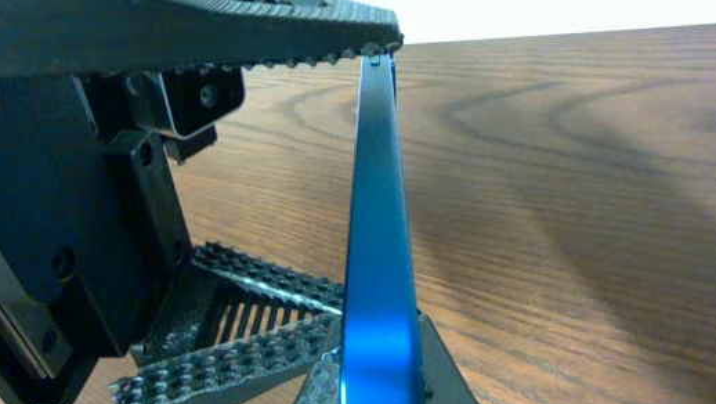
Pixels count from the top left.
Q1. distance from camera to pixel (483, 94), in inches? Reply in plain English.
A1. From the viewpoint of this photo, pixel (483, 94) is 15.6 inches away.

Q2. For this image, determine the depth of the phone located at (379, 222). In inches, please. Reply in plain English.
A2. Measured from the camera, the phone located at (379, 222) is 3.5 inches away.

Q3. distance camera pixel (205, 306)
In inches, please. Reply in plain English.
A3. From the viewpoint of this photo, pixel (205, 306) is 5.9 inches away.

